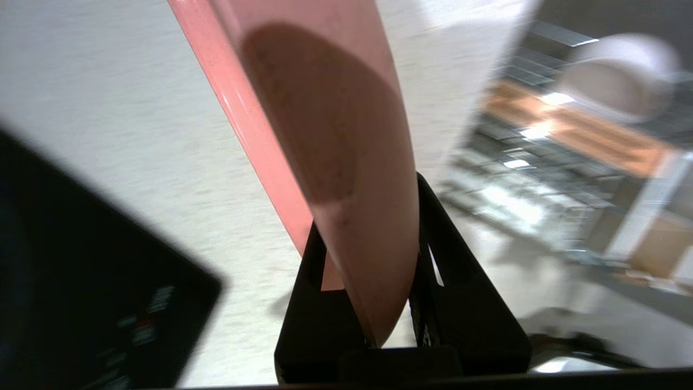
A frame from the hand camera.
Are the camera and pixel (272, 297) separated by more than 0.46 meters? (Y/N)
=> N
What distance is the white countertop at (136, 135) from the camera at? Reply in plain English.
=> The white countertop at (136, 135) appears at a camera distance of 29 centimeters.
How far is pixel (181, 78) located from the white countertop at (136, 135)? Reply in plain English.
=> From pixel (181, 78) to the white countertop at (136, 135) it is 6 centimeters.
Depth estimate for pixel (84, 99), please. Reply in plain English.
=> The estimated depth of pixel (84, 99) from the camera is 30 centimeters.
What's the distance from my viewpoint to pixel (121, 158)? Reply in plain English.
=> The z-distance from the camera to pixel (121, 158) is 29 centimeters.
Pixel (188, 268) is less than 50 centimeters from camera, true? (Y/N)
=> Y
